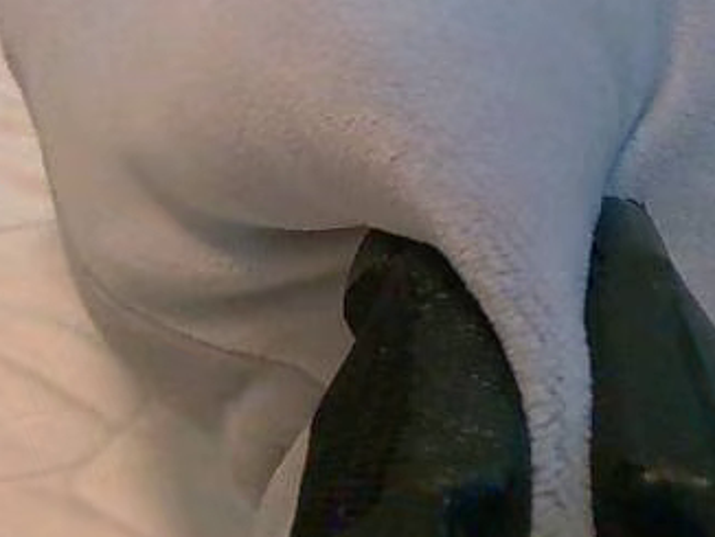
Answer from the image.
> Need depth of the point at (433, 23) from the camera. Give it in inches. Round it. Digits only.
3
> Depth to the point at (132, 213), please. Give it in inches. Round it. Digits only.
5
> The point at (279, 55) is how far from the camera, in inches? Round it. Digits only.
3
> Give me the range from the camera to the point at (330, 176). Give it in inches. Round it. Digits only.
3
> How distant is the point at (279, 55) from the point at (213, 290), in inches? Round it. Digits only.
2
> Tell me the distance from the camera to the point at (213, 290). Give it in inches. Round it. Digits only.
5
